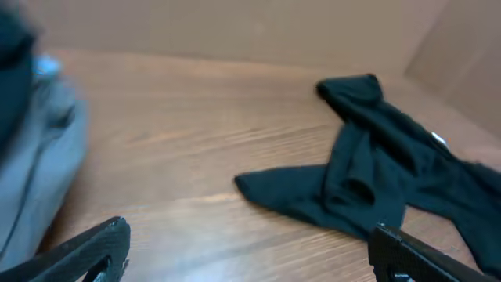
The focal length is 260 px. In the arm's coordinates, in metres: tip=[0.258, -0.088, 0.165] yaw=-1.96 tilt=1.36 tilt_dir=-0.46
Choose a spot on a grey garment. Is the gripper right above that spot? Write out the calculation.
Grey garment: pixel (41, 160)
Where the gripper would land: below the image
Error right in the image ≈ -0.130 m
Error up in the image ≈ 0.074 m
Image right, in the arm's axes = (cos(yaw), sin(yaw)) = (cos(-1.96), sin(-1.96)) = (-0.379, -0.925)
Image up, in the arm's axes = (-sin(yaw), cos(yaw)) = (0.925, -0.379)
Move = error right · image right + error up · image up = -0.130 · (-0.379, -0.925) + 0.074 · (0.925, -0.379) = (0.118, 0.092) m
Goal = tip + move = (0.258, -0.088) + (0.118, 0.092) = (0.376, 0.004) m
Length of the move = √(0.118² + 0.092²) = 0.150 m
Lined up (within 0.02 m)? 0.150 ≥ 0.02, so no
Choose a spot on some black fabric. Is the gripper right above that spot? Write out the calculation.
Black fabric: pixel (392, 168)
Where the gripper would land: below the image
Error right in the image ≈ 0.307 m
Error up in the image ≈ 0.265 m
Image right, in the arm's axes = (cos(yaw), sin(yaw)) = (cos(-1.96), sin(-1.96)) = (-0.379, -0.925)
Image up, in the arm's axes = (-sin(yaw), cos(yaw)) = (0.925, -0.379)
Move = error right · image right + error up · image up = 0.307 · (-0.379, -0.925) + 0.265 · (0.925, -0.379) = (0.129, -0.384) m
Goal = tip + move = (0.258, -0.088) + (0.129, -0.384) = (0.387, -0.472) m
Length of the move = √(0.129² + (-0.384)²) = 0.405 m
Lined up (within 0.02 m)? 0.405 ≥ 0.02, so no
